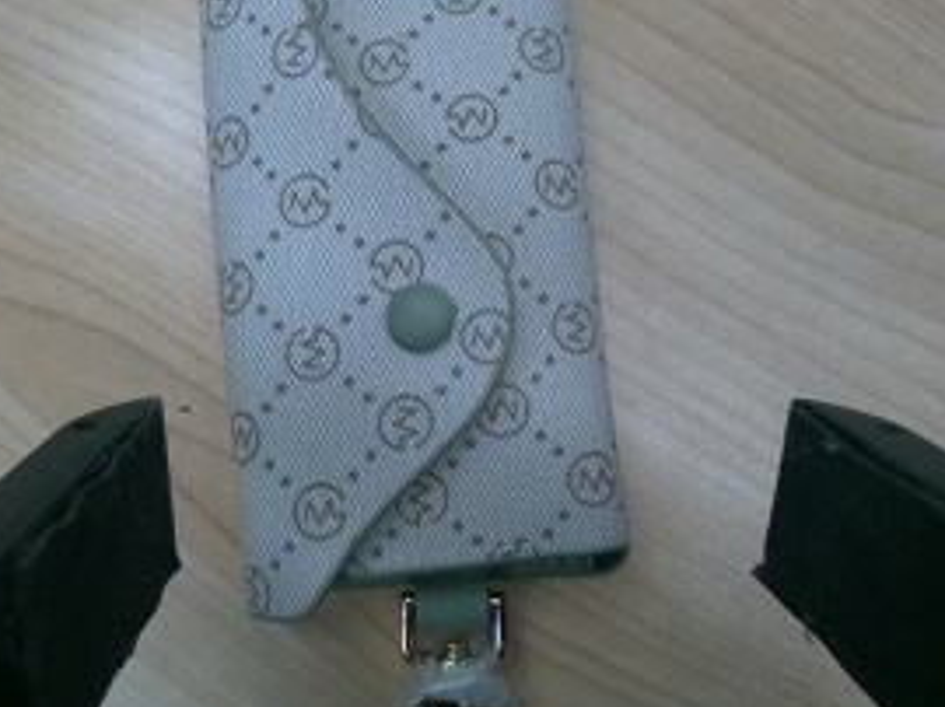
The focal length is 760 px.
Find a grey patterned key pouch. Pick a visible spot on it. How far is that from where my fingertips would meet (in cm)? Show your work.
Where the fingertips would meet: pixel (464, 432), depth: about 11.2 cm
Grey patterned key pouch: pixel (418, 299), depth: about 11.7 cm
Forward = object depth - fingertip depth = 11.7 - 11.2 = 0.5 cm
Right of the fingertips: about -0.7 cm
Down from the fingertips: about -2.0 cm
Straight-line distance = sqrt(forward^2 + right^2 + down^2) = sqrt(0.5^2 + (-0.7)^2 + (-2.0)^2) = 2.2 cm
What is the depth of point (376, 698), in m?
0.138
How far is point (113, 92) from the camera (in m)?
0.149
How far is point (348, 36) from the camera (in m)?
0.131
